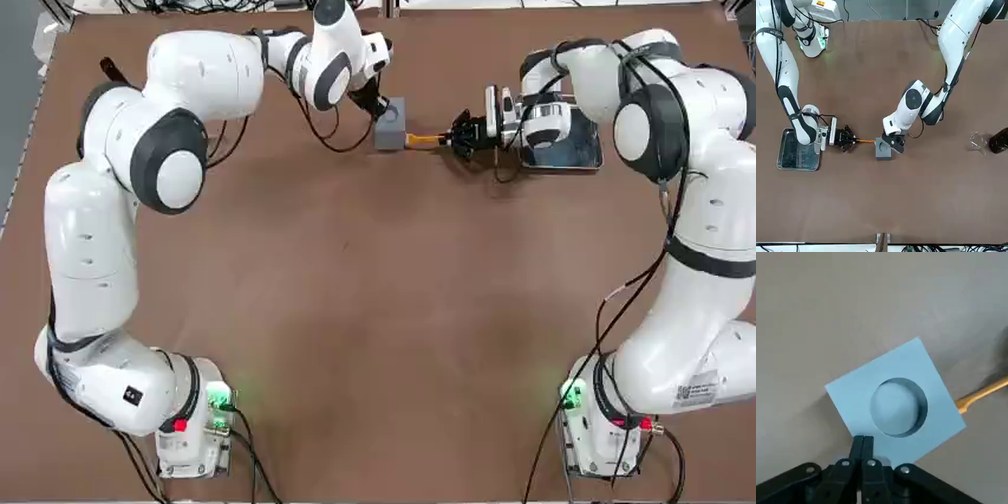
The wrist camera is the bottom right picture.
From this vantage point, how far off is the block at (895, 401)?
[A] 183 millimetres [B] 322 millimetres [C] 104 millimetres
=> [A] 183 millimetres
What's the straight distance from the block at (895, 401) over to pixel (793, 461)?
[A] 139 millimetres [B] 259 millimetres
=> [A] 139 millimetres
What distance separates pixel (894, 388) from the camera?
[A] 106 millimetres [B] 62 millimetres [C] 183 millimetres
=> [C] 183 millimetres
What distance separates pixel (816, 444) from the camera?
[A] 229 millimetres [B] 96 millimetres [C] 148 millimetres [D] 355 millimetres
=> [A] 229 millimetres
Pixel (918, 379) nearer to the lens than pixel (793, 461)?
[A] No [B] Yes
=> [B] Yes
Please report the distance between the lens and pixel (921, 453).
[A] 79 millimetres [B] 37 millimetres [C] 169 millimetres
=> [C] 169 millimetres
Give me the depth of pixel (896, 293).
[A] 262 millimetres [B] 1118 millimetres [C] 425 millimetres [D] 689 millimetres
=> [A] 262 millimetres
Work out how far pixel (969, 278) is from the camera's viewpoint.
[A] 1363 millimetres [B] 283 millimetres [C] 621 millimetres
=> [B] 283 millimetres
